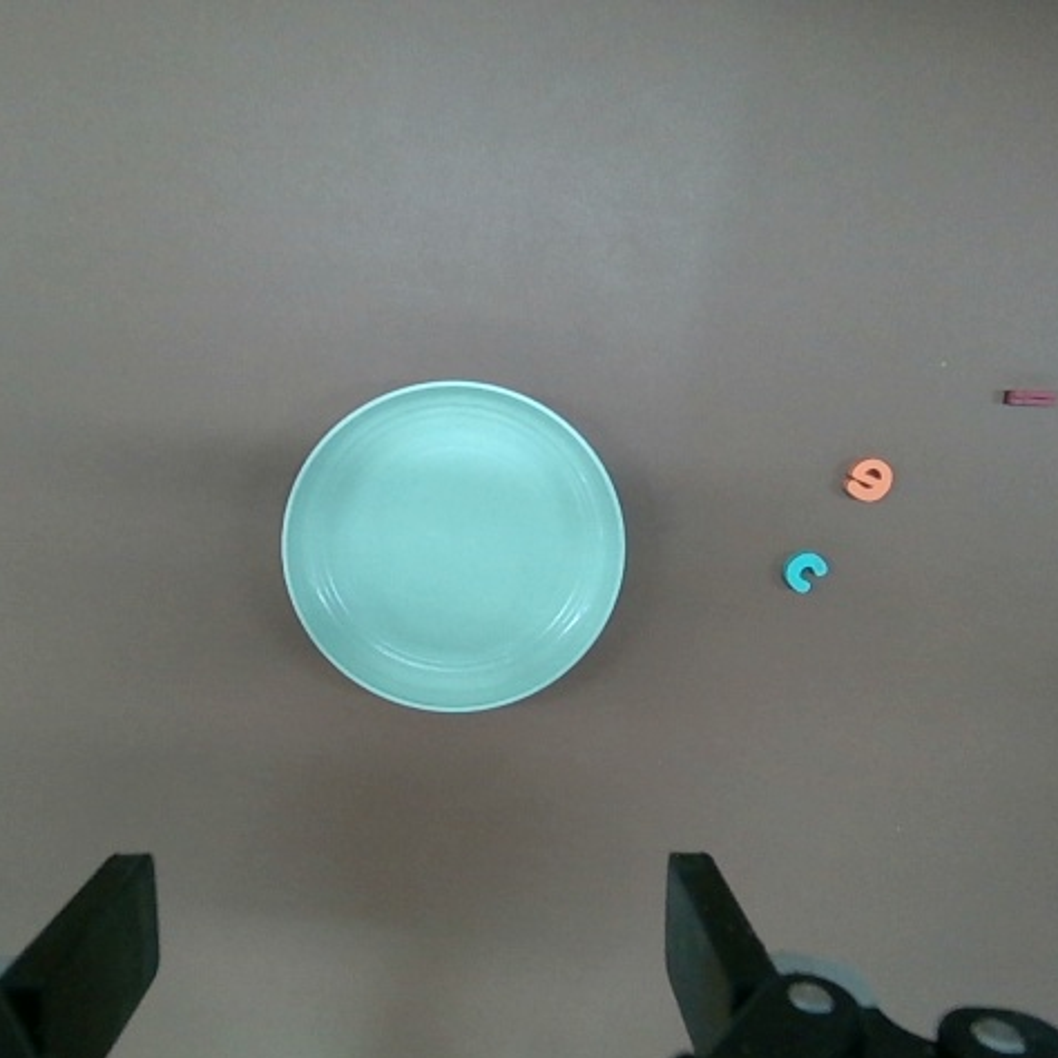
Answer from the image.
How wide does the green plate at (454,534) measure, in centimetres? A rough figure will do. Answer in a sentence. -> For the green plate at (454,534), the width is 20 cm.
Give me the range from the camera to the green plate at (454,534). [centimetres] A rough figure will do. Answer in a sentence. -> Relative to the camera, the green plate at (454,534) sits at a depth of 52 cm.
